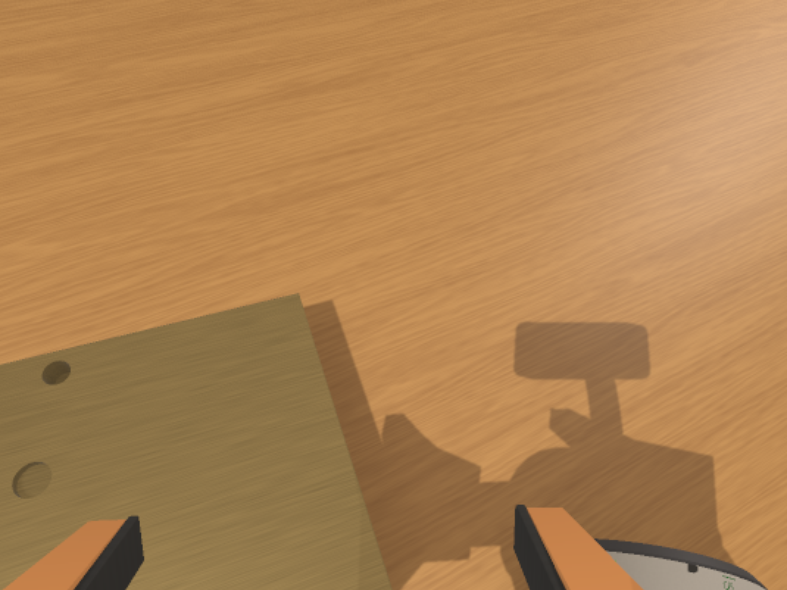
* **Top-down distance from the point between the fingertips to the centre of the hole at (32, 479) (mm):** 129 millimetres
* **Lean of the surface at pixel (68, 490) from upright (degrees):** 90 degrees
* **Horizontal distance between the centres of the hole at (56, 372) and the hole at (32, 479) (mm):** 48 millimetres
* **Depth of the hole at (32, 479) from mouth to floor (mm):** 4 millimetres
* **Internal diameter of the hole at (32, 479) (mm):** 15 millimetres
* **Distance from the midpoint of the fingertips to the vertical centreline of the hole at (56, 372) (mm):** 153 millimetres
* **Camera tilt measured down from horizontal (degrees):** 57 degrees
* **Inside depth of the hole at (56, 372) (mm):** 13 millimetres
